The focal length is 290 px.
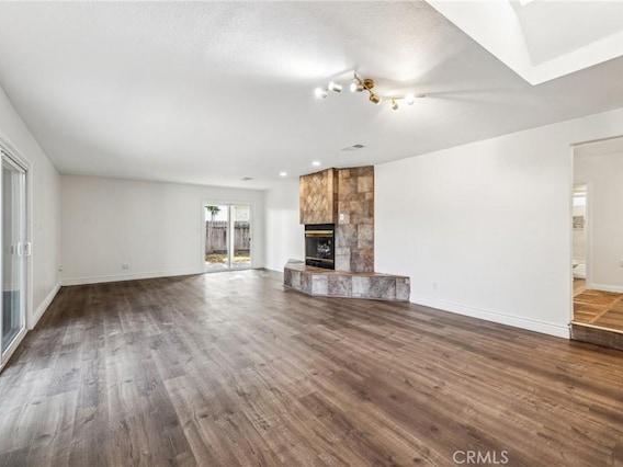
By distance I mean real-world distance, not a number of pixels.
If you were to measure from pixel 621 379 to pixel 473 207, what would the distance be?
2.42 metres

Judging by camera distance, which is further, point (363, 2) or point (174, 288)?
point (174, 288)

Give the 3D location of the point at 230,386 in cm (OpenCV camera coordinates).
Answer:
(-64, 124, 239)

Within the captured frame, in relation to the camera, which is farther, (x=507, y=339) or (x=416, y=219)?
(x=416, y=219)

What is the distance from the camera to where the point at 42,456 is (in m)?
1.70

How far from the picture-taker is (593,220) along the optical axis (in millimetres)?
5171

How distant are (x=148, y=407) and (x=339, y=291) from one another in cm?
377

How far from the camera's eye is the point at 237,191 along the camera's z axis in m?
9.06

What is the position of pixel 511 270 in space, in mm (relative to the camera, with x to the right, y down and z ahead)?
(2634, 483, 3691)

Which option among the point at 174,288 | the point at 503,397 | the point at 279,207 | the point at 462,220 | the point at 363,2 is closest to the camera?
the point at 363,2

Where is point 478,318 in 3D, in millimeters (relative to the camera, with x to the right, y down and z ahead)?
(2370, 1201, 3996)

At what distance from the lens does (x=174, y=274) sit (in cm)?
811

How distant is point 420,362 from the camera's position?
271 cm

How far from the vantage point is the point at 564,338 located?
3.21 metres

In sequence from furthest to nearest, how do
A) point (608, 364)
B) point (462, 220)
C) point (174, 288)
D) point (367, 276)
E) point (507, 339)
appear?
point (174, 288), point (367, 276), point (462, 220), point (507, 339), point (608, 364)

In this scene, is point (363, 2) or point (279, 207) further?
point (279, 207)

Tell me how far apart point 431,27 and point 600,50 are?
1439mm

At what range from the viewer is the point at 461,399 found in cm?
211

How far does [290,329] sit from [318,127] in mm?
2530

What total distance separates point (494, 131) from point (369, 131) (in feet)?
5.30

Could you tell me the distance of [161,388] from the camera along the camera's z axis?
7.80ft

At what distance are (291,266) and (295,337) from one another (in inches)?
128

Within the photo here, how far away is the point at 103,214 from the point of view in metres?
7.22
